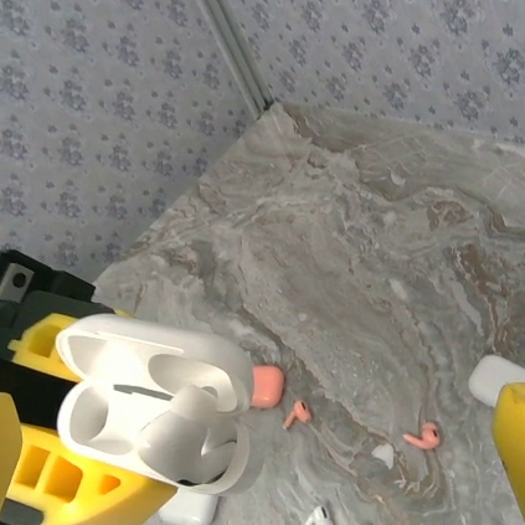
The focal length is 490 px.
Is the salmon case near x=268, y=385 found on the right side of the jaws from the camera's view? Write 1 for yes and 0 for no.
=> 1
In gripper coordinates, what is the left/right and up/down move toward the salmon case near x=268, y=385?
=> 1.6 cm right / 29.9 cm down
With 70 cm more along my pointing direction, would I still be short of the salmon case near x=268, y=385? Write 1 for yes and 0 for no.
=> 0
